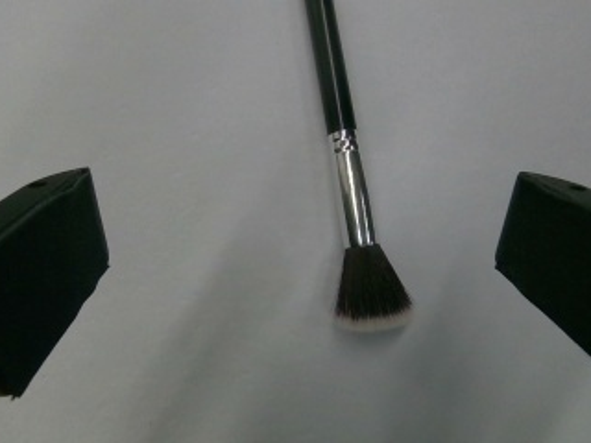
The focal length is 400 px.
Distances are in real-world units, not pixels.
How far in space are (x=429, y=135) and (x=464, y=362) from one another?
0.09 m

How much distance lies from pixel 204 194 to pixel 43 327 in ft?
0.34

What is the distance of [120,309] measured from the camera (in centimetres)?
16.0

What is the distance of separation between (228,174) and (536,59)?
5.44 inches

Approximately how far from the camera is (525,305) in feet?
0.53

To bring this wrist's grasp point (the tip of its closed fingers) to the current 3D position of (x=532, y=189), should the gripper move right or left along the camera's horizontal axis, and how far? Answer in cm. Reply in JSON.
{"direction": "right", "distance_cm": 4.7}

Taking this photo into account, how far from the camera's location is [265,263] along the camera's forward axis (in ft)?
0.54

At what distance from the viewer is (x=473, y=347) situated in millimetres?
160

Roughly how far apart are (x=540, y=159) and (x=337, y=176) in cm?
8.4

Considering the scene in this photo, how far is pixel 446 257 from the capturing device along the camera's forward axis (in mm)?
164

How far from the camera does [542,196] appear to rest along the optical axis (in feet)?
0.26

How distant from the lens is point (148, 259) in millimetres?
163

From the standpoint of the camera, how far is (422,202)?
166 millimetres

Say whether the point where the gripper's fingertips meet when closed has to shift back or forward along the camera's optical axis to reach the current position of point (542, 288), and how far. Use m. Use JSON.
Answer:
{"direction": "back", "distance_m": 0.026}

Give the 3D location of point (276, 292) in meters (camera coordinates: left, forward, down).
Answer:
(0.008, 0.162, 0.029)

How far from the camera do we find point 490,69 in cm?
17.1

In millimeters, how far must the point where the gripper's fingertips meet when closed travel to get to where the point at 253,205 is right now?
60

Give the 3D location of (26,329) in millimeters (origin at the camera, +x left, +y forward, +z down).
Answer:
(43, 63, 17)

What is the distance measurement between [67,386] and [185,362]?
4.9 centimetres

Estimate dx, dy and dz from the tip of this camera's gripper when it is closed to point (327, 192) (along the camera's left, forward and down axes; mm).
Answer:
(-13, 58, -7)

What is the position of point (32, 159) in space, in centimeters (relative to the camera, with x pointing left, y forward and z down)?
(11.3, 16.6, -2.6)

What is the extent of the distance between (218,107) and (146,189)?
0.150 feet
